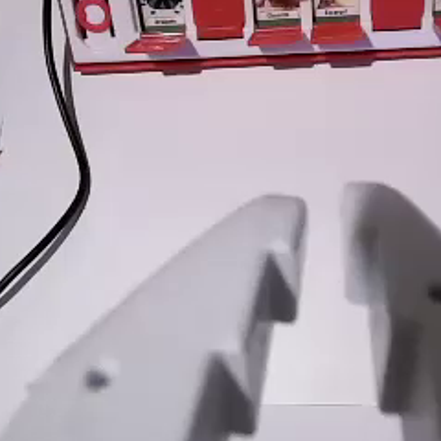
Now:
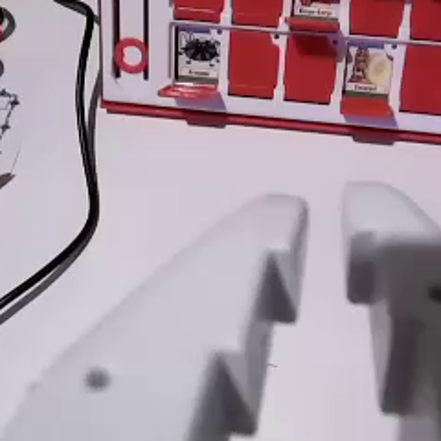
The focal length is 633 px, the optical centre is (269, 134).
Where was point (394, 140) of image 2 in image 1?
[371, 61]
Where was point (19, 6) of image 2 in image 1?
out of view
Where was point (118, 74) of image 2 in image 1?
[84, 35]
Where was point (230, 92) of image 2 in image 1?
[200, 37]
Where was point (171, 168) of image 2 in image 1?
[154, 121]
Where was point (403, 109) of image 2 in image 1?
[376, 28]
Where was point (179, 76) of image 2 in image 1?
[146, 27]
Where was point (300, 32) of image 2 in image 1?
out of view
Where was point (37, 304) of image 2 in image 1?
[46, 271]
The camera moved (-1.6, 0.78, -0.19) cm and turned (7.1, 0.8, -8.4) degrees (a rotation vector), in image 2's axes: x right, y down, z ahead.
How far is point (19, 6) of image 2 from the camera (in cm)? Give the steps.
Match in image 1: out of view, so can't triangulate
Estimated depth ~ 40.2 cm
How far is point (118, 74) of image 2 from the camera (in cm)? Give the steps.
Match in image 1: (84, 35)
Lens distortion: small
Corrected for the turn = (84, 35) rotated by (-7.1, -0.8, 8.4) degrees = (88, 87)
Parallax in x = 88 - 118 = -30 px
Pixels from centre = 88 - 269 = -181 px
Depth = (focal length * move right - pixels from centre * move ahead) / parallax = (633 * (-1.6) - (-181) * (-0.19)) / (-30) = (-1012.8 - 34.39) / (-30) = -1047.19 / (-30) = 34.9 cm
